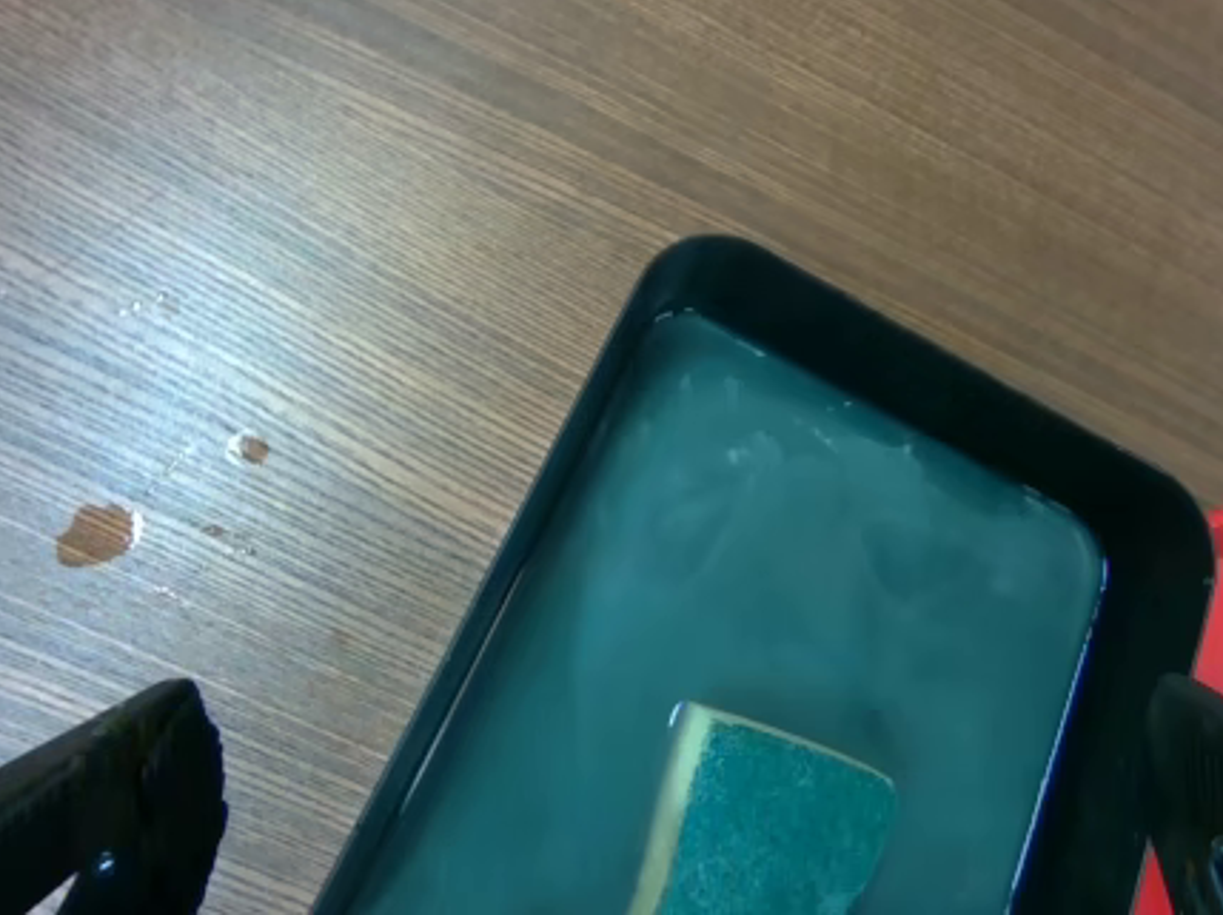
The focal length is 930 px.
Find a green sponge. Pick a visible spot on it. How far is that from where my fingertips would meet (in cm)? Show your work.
Where the fingertips would meet: pixel (670, 730), depth: about 9.5 cm
Green sponge: pixel (776, 810), depth: about 23.0 cm
Forward = object depth - fingertip depth = 23.0 - 9.5 = 13.5 cm
Right of the fingertips: about 2.5 cm
Down from the fingertips: about 6.8 cm
Straight-line distance = sqrt(forward^2 + right^2 + down^2) = sqrt(13.5^2 + 2.5^2 + 6.8^2) = 15.3 cm
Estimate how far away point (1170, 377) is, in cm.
32.9
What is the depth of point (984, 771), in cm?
27.4
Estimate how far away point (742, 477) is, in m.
0.28
